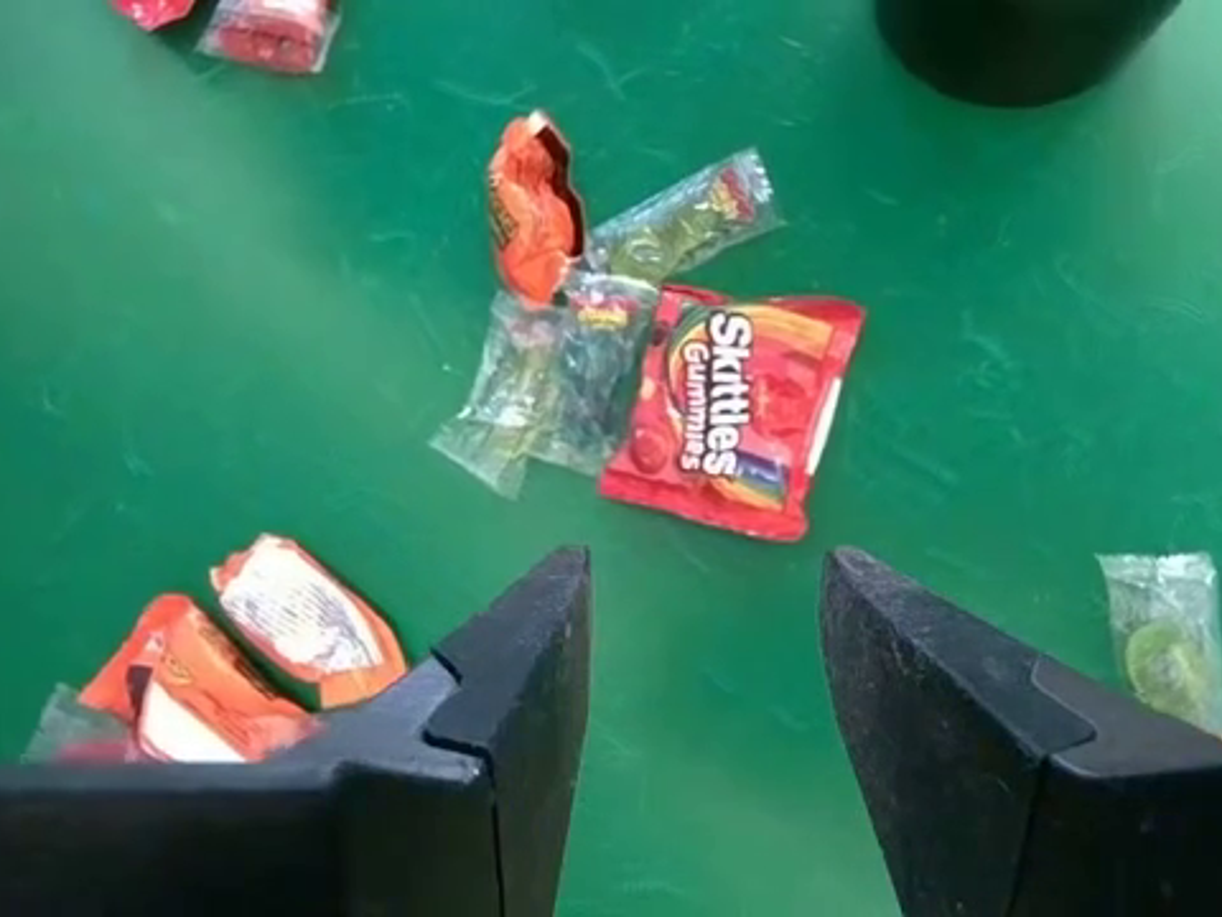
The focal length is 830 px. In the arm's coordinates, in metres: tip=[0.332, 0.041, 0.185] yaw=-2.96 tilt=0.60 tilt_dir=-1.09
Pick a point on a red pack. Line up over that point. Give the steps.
Red pack: at (716, 459)
Where the gripper would land: (787, 615)
Error right in the picture ≈ -0.022 m
Error up in the picture ≈ 0.054 m
Picture right, in the arm's axes = (cos(yaw), sin(yaw)) = (cos(-2.96), sin(-2.96)) = (-0.984, -0.181)
Picture up, in the arm's axes = (-sin(yaw), cos(yaw)) = (0.181, -0.984)
Move = error right · picture right + error up · picture up = -0.022 · (-0.984, -0.181) + 0.054 · (0.181, -0.984) = (0.031, -0.049) m
Goal = tip + move = (0.332, 0.041) + (0.031, -0.049) = (0.363, -0.008) m
Distance to move = √(0.031² + (-0.049)²) = 0.058 m
Already lined up (within 0.02 m)? 0.058 ≥ 0.02, so no
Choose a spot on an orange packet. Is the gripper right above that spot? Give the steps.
Orange packet: at (535, 207)
Where the gripper would land: (787, 615)
Error right in the picture ≈ -0.090 m
Error up in the picture ≈ 0.155 m
Picture right, in the arm's axes = (cos(yaw), sin(yaw)) = (cos(-2.96), sin(-2.96)) = (-0.984, -0.181)
Picture up, in the arm's axes = (-sin(yaw), cos(yaw)) = (0.181, -0.984)
Move = error right · picture right + error up · picture up = -0.090 · (-0.984, -0.181) + 0.155 · (0.181, -0.984) = (0.117, -0.136) m
Goal = tip + move = (0.332, 0.041) + (0.117, -0.136) = (0.449, -0.095) m
Distance to move = √(0.117² + (-0.136)²) = 0.179 m
Lined up (within 0.02 m)? 0.179 ≥ 0.02, so no
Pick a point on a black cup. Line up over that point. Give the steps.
Black cup: at (1004, 52)
Where the gripper would land: (787, 615)
Error right in the picture ≈ 0.083 m
Error up in the picture ≈ 0.193 m
Picture right, in the arm's axes = (cos(yaw), sin(yaw)) = (cos(-2.96), sin(-2.96)) = (-0.984, -0.181)
Picture up, in the arm's axes = (-sin(yaw), cos(yaw)) = (0.181, -0.984)
Move = error right · picture right + error up · picture up = 0.083 · (-0.984, -0.181) + 0.193 · (0.181, -0.984) = (-0.047, -0.205) m
Goal = tip + move = (0.332, 0.041) + (-0.047, -0.205) = (0.285, -0.164) m
Distance to move = √((-0.047)² + (-0.205)²) = 0.210 m
Already lined up (within 0.02 m)? 0.210 ≥ 0.02, so no
